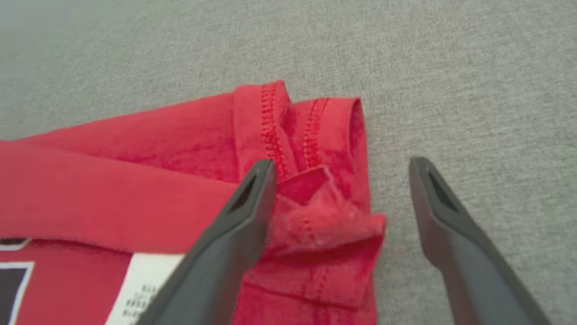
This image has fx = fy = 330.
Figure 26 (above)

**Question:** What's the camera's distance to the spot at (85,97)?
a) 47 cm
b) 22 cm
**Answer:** b

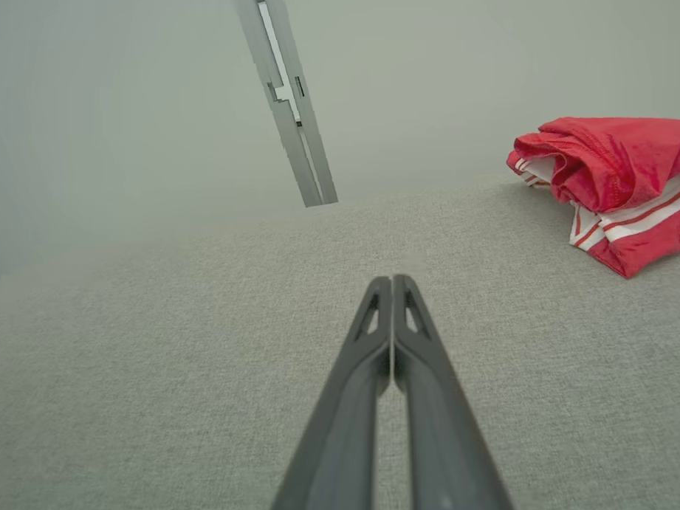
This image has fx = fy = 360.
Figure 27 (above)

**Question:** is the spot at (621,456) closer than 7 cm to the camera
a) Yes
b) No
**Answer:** b

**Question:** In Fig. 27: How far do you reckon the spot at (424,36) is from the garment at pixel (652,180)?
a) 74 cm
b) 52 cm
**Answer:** b

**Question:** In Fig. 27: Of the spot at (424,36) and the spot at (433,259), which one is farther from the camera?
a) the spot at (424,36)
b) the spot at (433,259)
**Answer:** a

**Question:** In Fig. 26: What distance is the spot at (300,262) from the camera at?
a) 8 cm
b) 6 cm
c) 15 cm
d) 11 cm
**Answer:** d

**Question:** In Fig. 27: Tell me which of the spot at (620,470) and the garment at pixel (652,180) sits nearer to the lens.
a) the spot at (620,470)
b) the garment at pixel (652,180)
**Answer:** a

